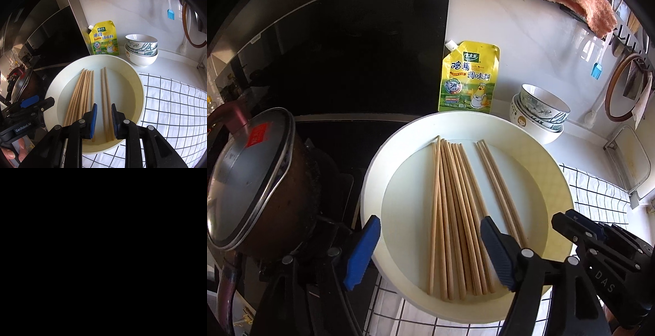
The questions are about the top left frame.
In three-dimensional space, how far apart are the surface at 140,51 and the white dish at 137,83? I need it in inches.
4.3
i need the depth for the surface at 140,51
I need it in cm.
21.4
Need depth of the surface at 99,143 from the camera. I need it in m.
0.163
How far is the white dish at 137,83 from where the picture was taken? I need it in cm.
18.9
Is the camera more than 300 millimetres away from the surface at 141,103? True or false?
false
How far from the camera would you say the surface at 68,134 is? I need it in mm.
64
